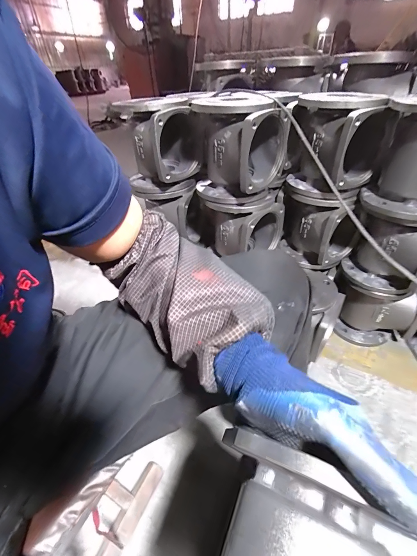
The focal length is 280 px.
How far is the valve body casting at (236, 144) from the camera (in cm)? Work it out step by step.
Endpoints: (241, 91), (241, 195)
Physical span ≈ 23.7 cm
Span in pixels = 195 − 91 = 104 px
Distance from the camera = focal length × physical span ÷ span in pixels = 280 × 23.7 ÷ 104 = 63.8 cm
